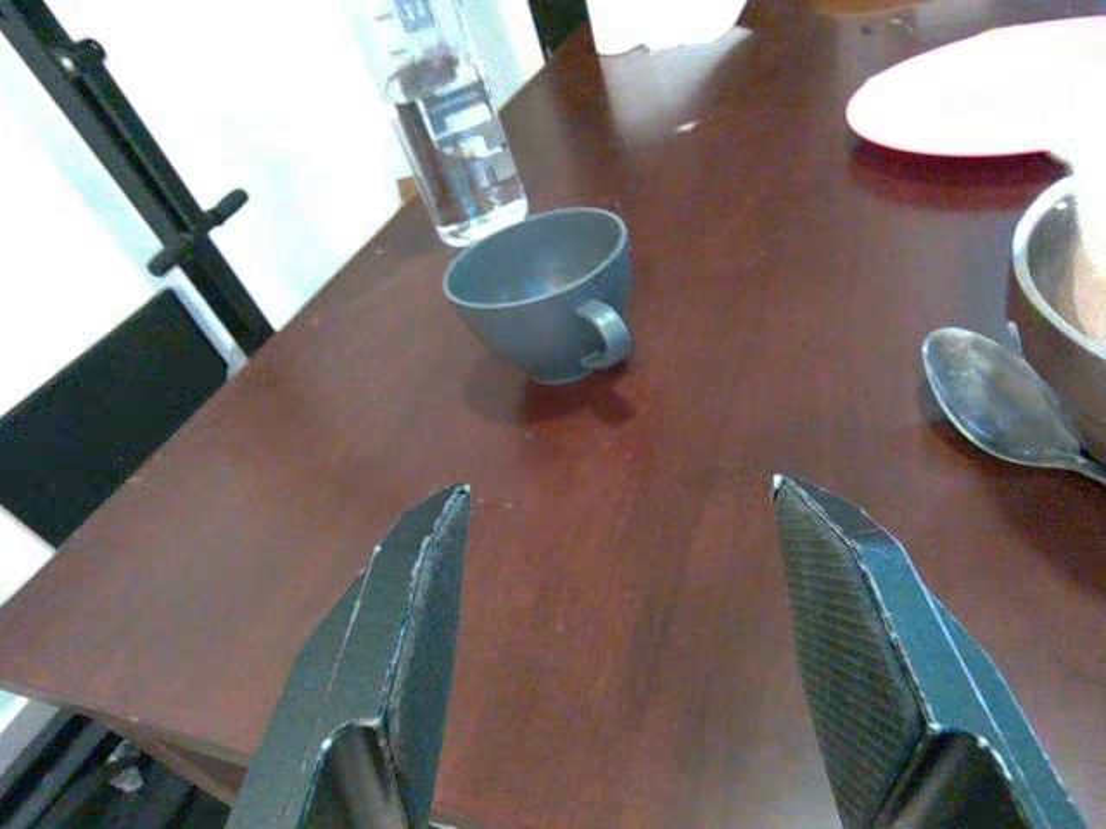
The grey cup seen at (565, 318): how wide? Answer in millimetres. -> 80 millimeters
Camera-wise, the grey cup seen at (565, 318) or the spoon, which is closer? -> the spoon
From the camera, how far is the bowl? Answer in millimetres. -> 203 millimeters
